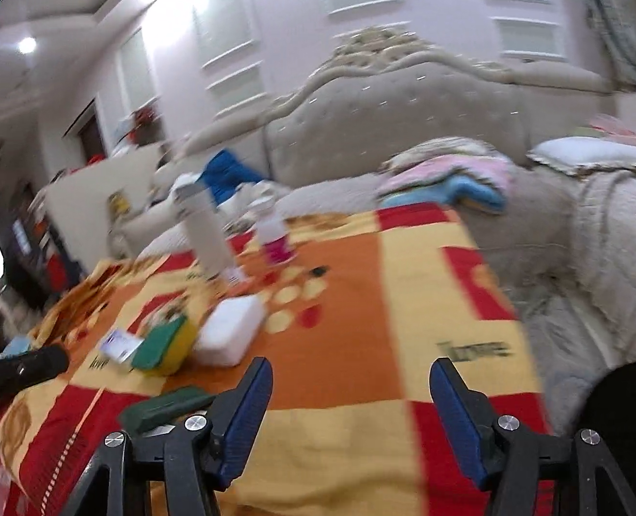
Need to know if the spot at (417,251) is further from the camera than the spot at (311,180). nope
Need to know if the padded headboard @ (417,88) is further from the camera than the bottles @ (209,230). yep
Need to know if the white block @ (230,326) is further from the camera than the spot at (153,175). nope
Need to know if the spot at (368,177) is further from the camera than the sponges @ (165,345). yep
Need to know if the spot at (314,224) is further from the camera than the spot at (366,62). nope
